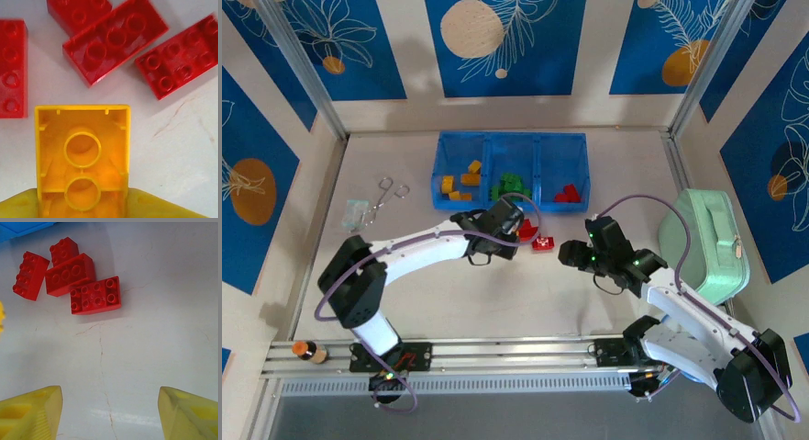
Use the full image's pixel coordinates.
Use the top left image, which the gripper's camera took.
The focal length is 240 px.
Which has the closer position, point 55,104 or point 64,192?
point 64,192

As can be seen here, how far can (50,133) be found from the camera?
0.261ft

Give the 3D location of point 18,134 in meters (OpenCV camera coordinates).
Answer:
(-0.063, 0.018, 0.160)

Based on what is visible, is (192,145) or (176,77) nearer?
(176,77)

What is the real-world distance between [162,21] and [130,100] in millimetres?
56

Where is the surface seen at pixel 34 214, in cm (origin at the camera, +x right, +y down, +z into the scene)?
(-2.3, 3.2, 6.9)

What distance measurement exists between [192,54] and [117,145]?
0.352ft

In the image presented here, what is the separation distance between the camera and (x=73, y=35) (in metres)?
0.157

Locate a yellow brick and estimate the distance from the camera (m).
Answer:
[82,151], 0.081 m

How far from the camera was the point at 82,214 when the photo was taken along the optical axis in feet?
0.266

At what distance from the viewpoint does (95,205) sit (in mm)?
80

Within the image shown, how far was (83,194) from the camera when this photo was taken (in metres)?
0.082

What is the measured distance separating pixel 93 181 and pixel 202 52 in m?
0.124

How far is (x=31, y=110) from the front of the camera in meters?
0.162

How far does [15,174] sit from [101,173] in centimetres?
10.0

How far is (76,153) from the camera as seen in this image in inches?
3.19

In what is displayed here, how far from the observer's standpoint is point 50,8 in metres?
0.155

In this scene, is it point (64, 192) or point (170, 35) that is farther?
point (170, 35)
